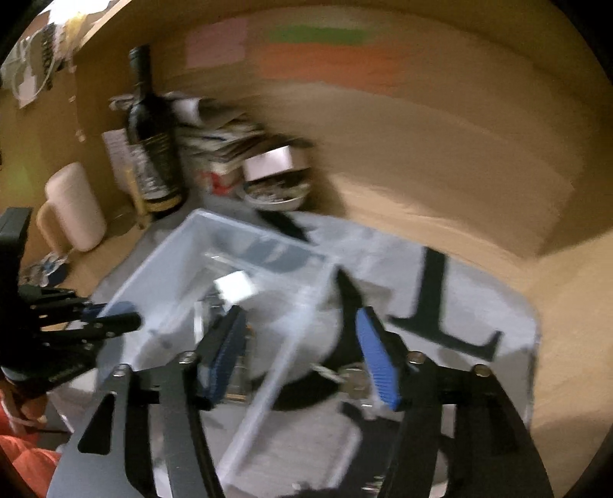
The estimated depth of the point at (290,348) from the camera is 148mm.
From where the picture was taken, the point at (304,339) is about 226mm away.
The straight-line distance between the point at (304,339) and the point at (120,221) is 406mm.
